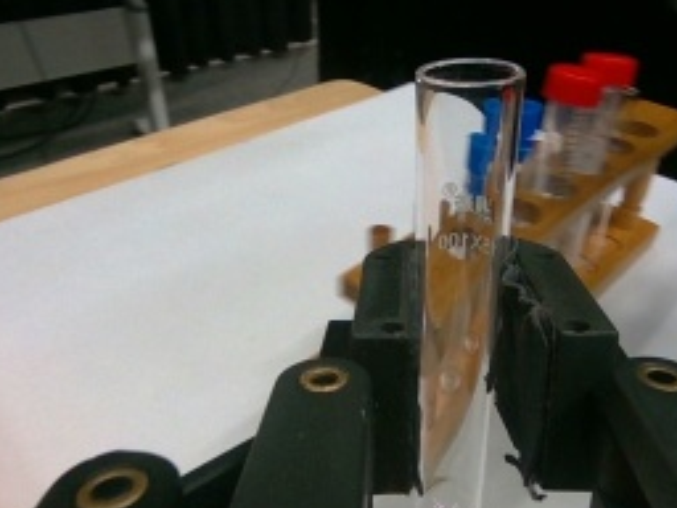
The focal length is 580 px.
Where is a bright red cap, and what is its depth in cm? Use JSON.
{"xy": [575, 83], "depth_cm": 21.5}
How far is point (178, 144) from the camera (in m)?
0.483
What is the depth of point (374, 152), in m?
0.446
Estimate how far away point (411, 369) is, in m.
0.080
